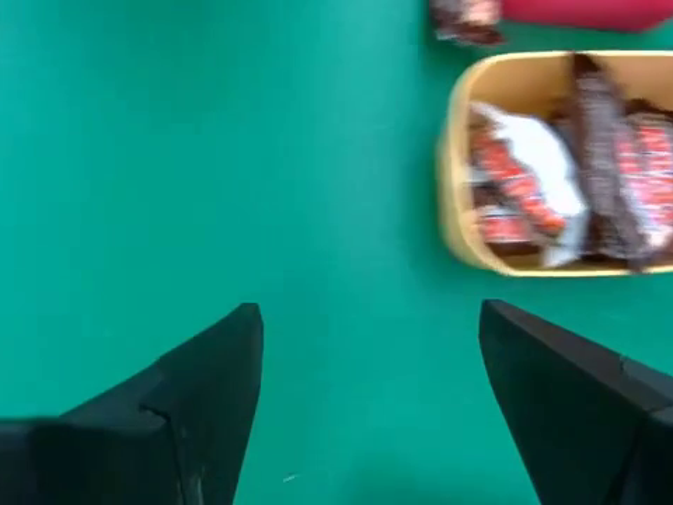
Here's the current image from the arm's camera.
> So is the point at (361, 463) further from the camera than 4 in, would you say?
yes
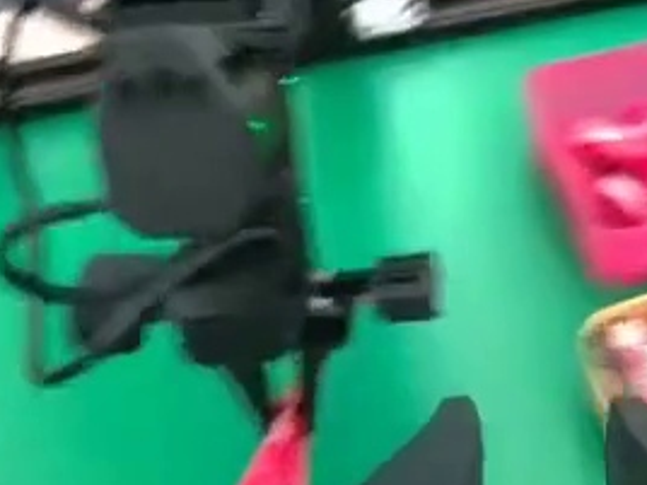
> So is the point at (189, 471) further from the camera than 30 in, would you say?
no
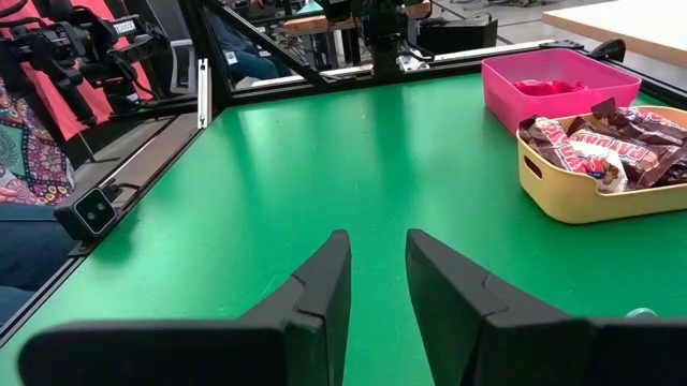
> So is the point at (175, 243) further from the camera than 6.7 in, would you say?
yes
